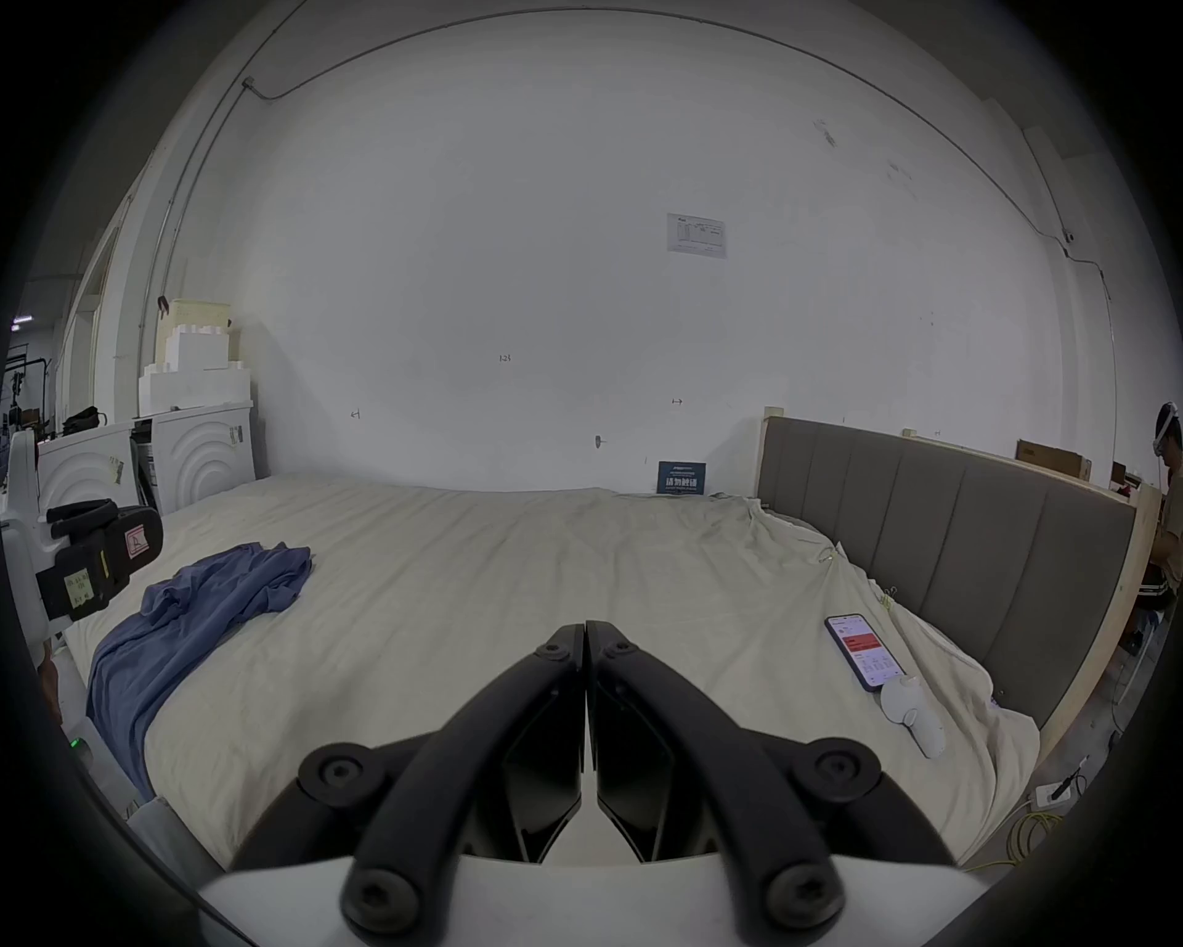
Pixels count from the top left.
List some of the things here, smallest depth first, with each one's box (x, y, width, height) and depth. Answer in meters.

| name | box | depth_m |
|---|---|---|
| smartphone | [824, 614, 80, 78] | 0.348 |
| dark blue box | [657, 461, 48, 34] | 1.250 |

